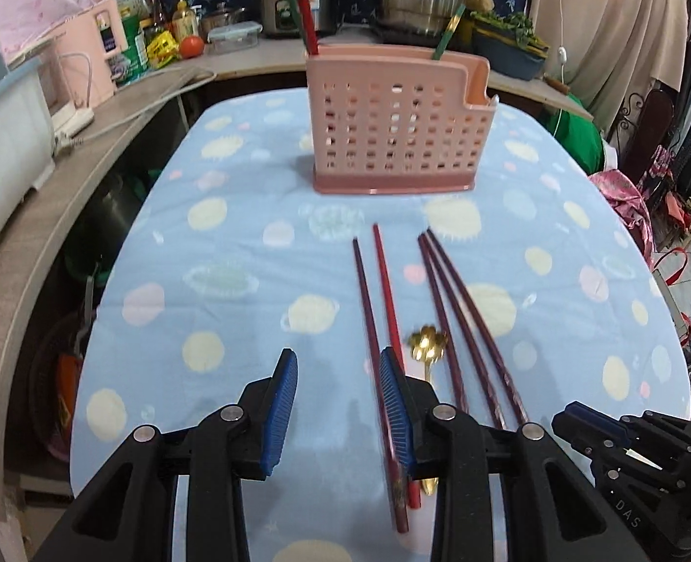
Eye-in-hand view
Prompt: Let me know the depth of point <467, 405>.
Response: Somewhere near 190 mm.

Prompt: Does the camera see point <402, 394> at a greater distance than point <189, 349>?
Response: Nope.

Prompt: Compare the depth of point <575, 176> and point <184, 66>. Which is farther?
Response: That's point <184, 66>.

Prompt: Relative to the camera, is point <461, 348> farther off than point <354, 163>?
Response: Nope.

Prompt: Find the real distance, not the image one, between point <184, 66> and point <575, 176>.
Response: They're about 931 mm apart.

